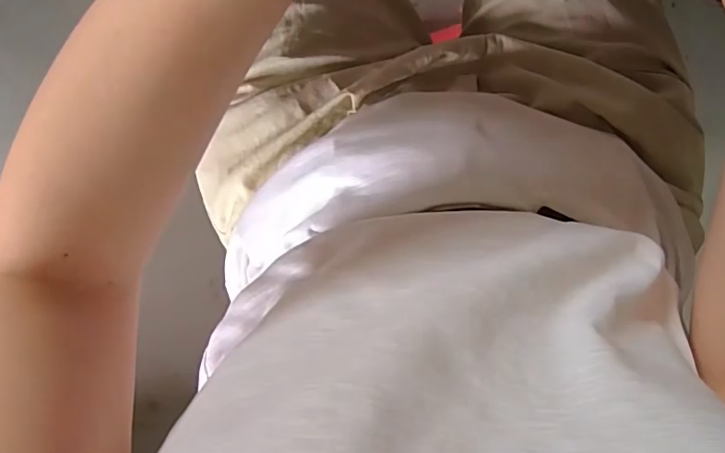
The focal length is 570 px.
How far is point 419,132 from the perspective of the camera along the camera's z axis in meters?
0.30

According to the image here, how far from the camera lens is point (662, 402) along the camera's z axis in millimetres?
155

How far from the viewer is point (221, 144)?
0.39m

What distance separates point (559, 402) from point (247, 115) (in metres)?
0.28

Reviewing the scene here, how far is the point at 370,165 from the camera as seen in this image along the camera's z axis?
300 millimetres

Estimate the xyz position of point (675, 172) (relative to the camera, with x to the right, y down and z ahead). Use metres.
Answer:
(0.204, -0.043, 0.334)

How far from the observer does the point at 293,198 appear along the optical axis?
321 mm

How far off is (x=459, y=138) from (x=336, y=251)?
9.3 cm

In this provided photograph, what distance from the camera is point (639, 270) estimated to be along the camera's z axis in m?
0.23

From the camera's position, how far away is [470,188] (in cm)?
28.6

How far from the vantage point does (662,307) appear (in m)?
0.26

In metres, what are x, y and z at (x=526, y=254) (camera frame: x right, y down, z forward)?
(0.062, 0.010, 0.210)

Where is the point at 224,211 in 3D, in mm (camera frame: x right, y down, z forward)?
(-102, -13, 412)

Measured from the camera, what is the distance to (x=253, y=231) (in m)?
0.34
